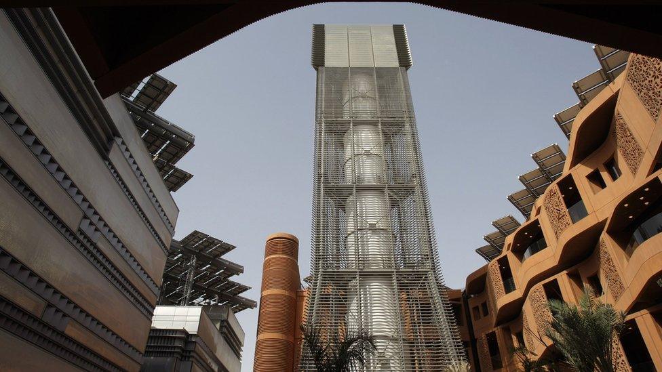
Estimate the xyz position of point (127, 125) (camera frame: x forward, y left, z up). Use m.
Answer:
(17.19, 7.92, 2.35)

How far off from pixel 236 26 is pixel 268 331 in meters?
24.2

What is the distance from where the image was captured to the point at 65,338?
12.8 meters

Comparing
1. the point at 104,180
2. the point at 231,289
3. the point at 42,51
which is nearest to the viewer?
the point at 42,51

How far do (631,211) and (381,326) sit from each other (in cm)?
1232

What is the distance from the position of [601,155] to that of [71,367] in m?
21.7

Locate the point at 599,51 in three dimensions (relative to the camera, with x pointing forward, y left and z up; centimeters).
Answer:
(1931, -1175, 591)

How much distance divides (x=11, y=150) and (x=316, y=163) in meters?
19.9

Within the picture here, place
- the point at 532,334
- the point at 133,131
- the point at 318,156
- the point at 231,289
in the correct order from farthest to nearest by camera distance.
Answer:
the point at 231,289, the point at 318,156, the point at 532,334, the point at 133,131

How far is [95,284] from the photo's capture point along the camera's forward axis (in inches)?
571

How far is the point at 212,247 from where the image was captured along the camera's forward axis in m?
34.7

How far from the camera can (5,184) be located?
32.5 feet

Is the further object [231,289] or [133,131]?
[231,289]

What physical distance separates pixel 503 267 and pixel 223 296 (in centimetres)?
2424

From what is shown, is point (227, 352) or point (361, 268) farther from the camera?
point (227, 352)

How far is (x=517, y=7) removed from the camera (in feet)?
8.85

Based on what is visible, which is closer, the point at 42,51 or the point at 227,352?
the point at 42,51

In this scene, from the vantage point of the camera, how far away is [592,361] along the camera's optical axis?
12844 millimetres

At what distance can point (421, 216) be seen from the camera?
26.4 m

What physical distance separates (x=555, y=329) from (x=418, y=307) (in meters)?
9.63

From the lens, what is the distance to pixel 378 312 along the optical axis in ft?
76.4

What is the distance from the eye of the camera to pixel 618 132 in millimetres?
16875

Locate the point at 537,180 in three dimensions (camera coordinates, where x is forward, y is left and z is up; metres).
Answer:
(29.89, -14.00, 0.37)
